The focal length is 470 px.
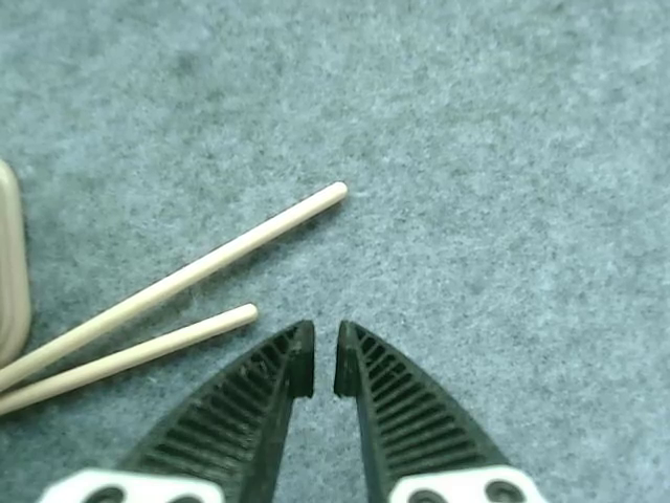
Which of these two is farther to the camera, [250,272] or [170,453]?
[250,272]

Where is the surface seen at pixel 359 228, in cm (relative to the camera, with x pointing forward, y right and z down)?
(22.3, 1.4, -0.8)

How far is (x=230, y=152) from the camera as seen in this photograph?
226 mm

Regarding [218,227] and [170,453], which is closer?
[170,453]

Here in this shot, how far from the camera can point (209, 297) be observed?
21.5cm

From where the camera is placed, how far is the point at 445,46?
237 millimetres

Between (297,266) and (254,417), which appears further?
(297,266)

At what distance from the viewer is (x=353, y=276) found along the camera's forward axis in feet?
0.723

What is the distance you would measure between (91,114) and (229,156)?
6.9 cm

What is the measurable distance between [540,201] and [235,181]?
14.6cm

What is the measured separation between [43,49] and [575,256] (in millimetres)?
273

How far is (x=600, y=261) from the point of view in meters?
0.225

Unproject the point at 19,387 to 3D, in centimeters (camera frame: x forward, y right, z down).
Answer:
(20.0, -13.1, 5.9)

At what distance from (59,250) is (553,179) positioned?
0.766 feet

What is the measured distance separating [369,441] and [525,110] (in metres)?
0.197

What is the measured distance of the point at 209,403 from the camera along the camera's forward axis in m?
0.099

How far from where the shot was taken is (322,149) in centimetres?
22.8

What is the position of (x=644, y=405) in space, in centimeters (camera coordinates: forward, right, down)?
(21.5, 14.2, 7.2)

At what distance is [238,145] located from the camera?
0.743 feet

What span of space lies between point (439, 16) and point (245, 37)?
97mm

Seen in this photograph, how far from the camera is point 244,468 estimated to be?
8.4 centimetres
